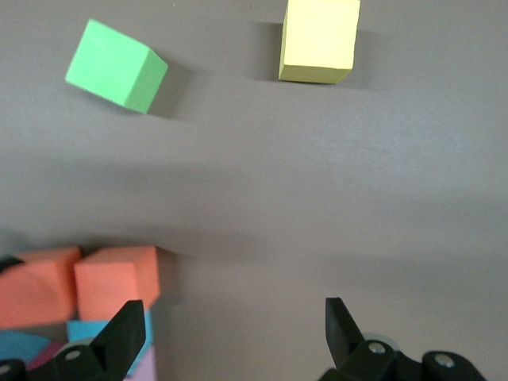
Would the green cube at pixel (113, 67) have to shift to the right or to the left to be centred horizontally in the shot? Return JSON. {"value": "right"}
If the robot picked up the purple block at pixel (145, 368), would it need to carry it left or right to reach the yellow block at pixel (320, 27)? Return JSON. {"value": "right"}
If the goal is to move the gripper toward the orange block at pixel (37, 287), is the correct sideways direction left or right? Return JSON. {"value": "left"}
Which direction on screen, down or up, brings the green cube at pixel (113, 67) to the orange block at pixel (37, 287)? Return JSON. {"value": "down"}
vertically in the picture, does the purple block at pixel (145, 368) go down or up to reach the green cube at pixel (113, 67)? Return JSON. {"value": "up"}
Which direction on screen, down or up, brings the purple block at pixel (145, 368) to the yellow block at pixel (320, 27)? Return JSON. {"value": "up"}
